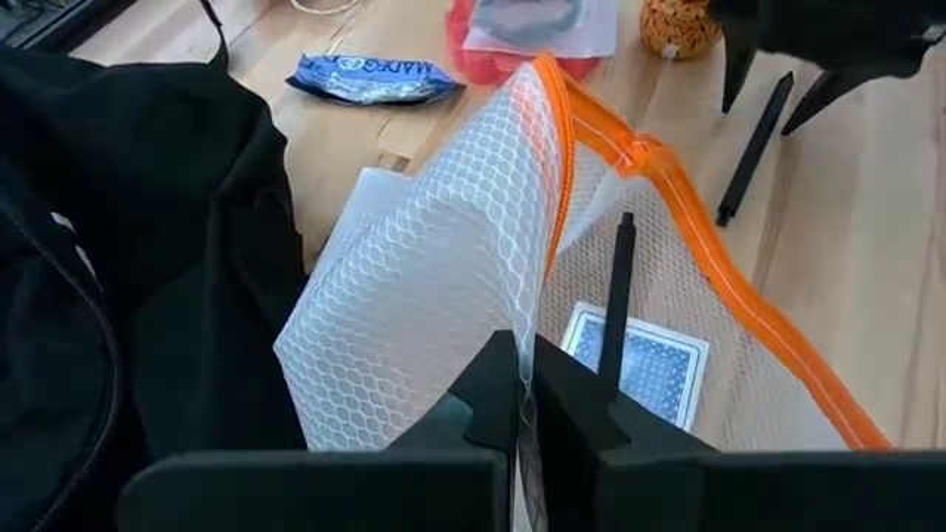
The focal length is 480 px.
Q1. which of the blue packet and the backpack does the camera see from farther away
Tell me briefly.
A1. The blue packet is further.

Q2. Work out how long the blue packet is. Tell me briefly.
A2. About 133 millimeters, I think.

